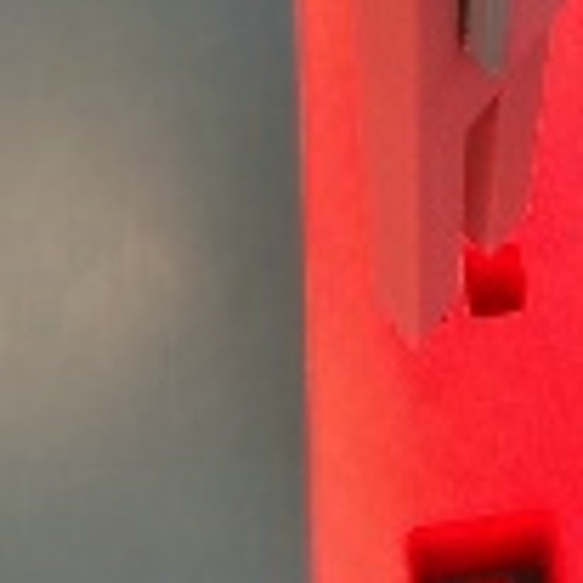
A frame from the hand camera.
In this photo, of point (133, 149) and point (353, 217), the one closer to the camera is point (353, 217).
As the crow flies, point (76, 563) to point (133, 149) is 12.5 cm.
The camera's distance to point (76, 563) is greater than its distance to point (506, 336) by 5.4 cm.
The z-distance from the camera to point (387, 336) is 27.2 cm.
The image puts point (382, 495) at a depth of 25.7 cm.
Going straight from point (257, 319) to point (353, 217) covers 6.4 cm.
